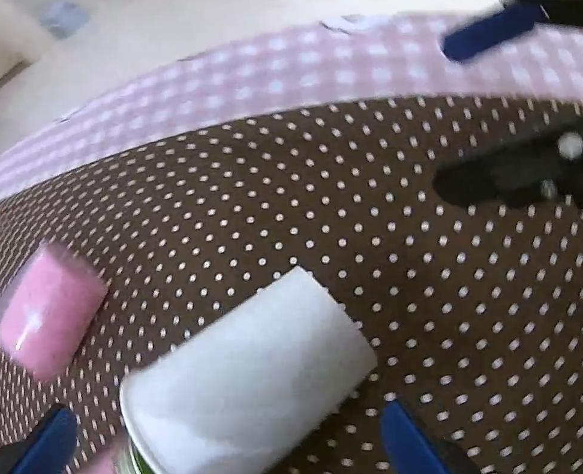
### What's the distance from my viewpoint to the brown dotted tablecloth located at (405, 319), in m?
approx. 0.172 m

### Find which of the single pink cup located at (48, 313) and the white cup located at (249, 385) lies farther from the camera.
the single pink cup

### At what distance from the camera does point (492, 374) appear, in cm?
approx. 15.0 cm

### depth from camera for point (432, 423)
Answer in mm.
approx. 149 mm

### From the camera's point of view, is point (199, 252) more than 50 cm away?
no

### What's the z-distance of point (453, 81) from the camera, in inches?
approx. 8.3 in

